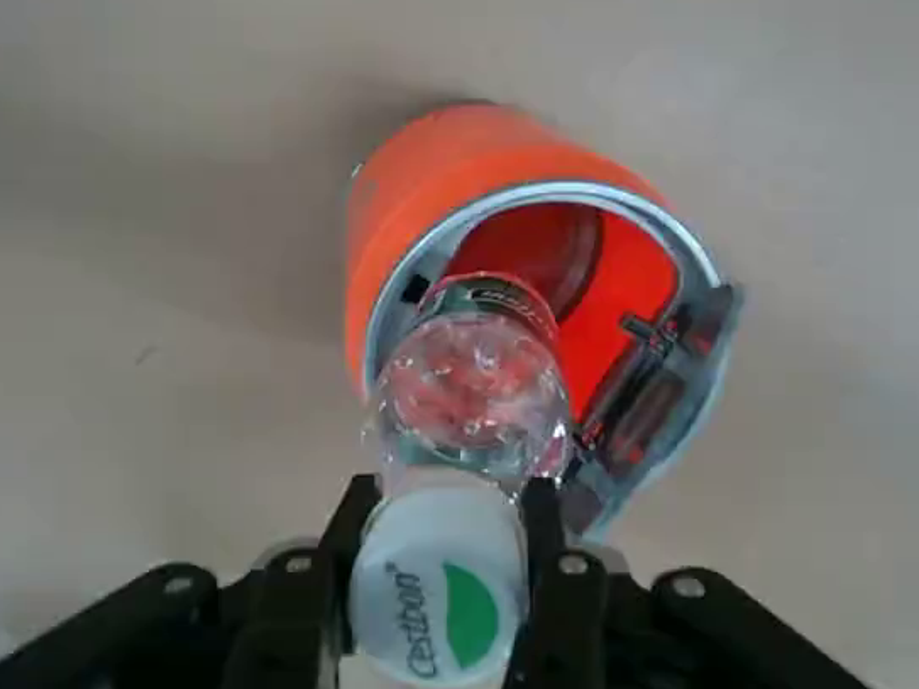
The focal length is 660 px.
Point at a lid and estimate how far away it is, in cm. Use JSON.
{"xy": [437, 591], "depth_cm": 11.5}
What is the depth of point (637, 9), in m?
0.43
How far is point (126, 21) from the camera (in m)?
0.39
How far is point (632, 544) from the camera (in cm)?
61.5
